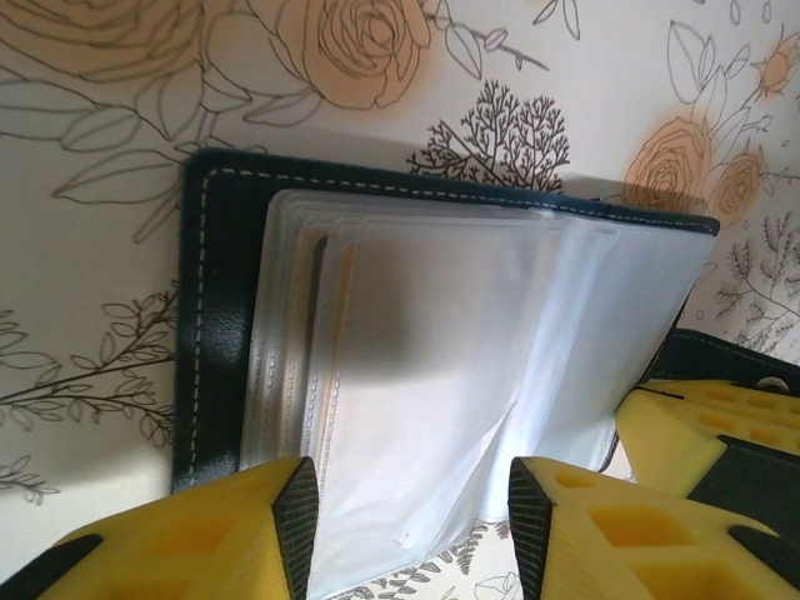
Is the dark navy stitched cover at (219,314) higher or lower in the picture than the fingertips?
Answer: higher
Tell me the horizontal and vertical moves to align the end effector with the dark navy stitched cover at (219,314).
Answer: left by 3.6 centimeters / up by 3.1 centimeters
